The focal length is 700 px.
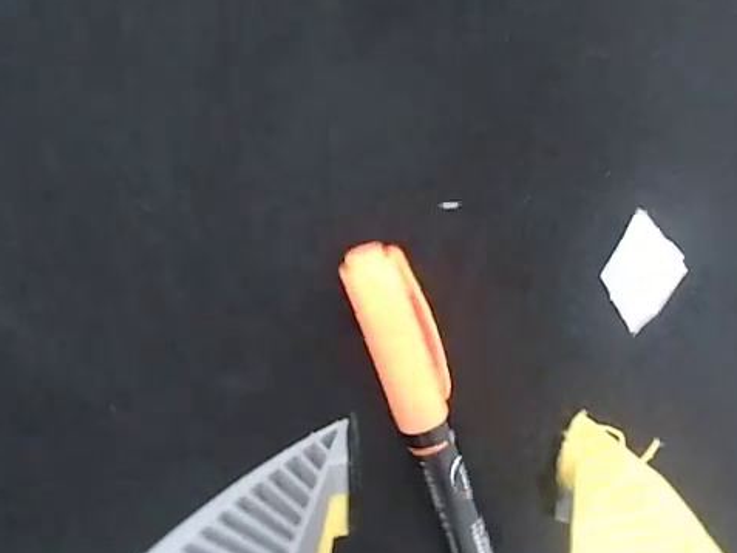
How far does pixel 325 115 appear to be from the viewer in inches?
5.71

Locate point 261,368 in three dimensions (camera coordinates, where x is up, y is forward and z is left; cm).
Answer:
(-2.0, 15.2, 2.3)

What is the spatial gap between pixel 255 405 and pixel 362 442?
2.6 cm

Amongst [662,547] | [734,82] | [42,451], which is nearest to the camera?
[662,547]

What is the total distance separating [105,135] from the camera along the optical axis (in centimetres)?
12.8

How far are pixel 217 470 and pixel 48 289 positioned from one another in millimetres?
51

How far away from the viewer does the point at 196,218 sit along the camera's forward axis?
0.456ft

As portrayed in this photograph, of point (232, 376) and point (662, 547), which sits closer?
point (662, 547)

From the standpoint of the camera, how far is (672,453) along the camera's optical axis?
0.212 m

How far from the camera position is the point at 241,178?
0.140 m

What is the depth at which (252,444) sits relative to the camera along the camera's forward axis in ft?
0.505

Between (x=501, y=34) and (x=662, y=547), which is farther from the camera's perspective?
(x=501, y=34)

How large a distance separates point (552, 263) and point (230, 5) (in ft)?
0.322

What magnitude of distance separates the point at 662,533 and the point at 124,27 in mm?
119

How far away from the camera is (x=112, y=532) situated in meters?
0.145

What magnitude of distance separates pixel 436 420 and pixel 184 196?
6.5cm

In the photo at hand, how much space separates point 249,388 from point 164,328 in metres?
0.023

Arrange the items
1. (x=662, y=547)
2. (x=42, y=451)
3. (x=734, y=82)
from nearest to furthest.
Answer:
1. (x=662, y=547)
2. (x=42, y=451)
3. (x=734, y=82)

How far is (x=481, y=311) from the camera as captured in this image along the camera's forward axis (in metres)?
0.172

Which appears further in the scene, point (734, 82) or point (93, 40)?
point (734, 82)

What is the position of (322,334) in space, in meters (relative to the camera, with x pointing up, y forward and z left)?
(-0.013, 0.156, 0.010)

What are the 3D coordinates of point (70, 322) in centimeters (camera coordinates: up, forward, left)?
(-0.8, 13.1, 5.4)

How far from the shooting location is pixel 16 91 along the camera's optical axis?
121 millimetres
